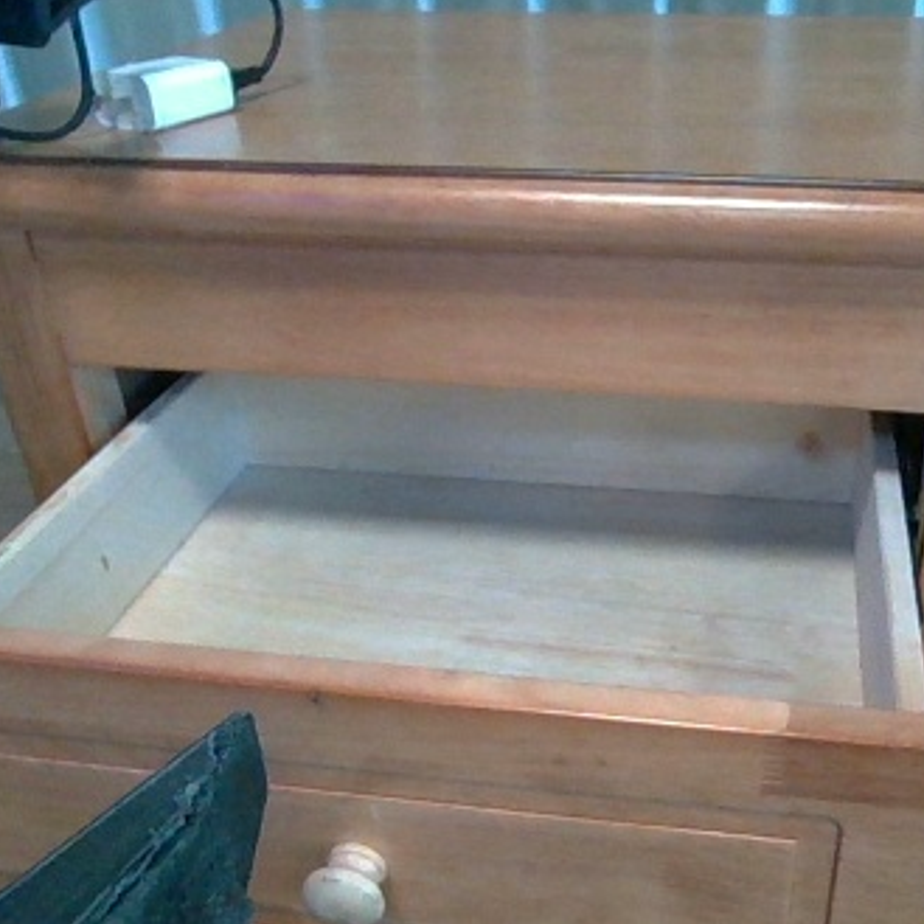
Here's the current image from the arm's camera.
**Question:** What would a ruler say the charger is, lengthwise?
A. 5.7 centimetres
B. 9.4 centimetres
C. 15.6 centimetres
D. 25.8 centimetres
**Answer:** A. 5.7 centimetres

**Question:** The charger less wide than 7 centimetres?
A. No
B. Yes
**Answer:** B. Yes

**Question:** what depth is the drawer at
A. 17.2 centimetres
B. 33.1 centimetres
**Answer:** B. 33.1 centimetres

